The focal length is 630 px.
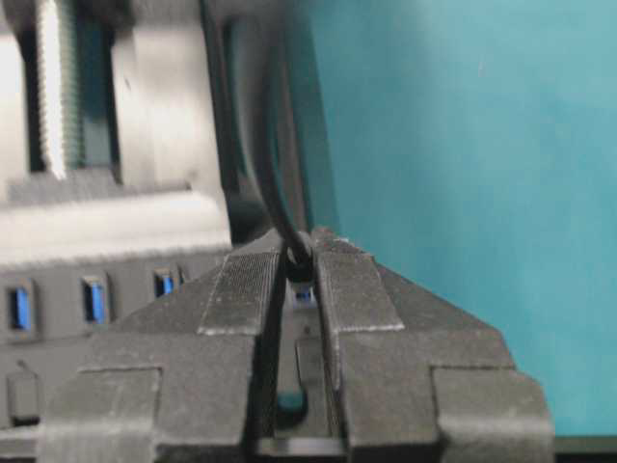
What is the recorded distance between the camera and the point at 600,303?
0.27 meters

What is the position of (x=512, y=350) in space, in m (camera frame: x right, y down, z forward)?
(0.086, 0.047, 0.260)

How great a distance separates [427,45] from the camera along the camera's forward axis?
27.9cm

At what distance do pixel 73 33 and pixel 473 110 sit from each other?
0.17 meters

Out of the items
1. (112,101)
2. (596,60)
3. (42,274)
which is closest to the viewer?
(42,274)

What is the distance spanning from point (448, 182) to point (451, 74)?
0.05m

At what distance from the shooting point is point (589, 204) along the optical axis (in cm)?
27.6

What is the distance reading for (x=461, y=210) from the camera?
268mm

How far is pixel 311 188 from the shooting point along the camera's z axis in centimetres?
25.9

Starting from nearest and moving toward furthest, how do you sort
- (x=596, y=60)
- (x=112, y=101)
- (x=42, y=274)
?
(x=42, y=274), (x=112, y=101), (x=596, y=60)

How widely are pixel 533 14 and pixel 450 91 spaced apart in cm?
5.8

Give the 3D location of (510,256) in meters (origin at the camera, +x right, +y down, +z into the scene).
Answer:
(0.088, 0.008, 0.267)

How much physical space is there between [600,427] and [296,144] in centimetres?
17.1

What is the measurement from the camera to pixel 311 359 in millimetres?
191

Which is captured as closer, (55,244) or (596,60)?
(55,244)

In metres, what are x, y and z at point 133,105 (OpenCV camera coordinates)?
(-0.061, -0.048, 0.224)

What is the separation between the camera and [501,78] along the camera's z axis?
282 millimetres

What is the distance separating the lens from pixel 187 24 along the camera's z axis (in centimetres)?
23.4

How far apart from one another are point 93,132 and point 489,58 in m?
0.17

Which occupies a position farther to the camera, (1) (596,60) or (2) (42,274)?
(1) (596,60)

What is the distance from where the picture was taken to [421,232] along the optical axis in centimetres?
26.4

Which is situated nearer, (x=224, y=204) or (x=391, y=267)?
(x=224, y=204)

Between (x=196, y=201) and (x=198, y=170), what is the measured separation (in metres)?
0.03
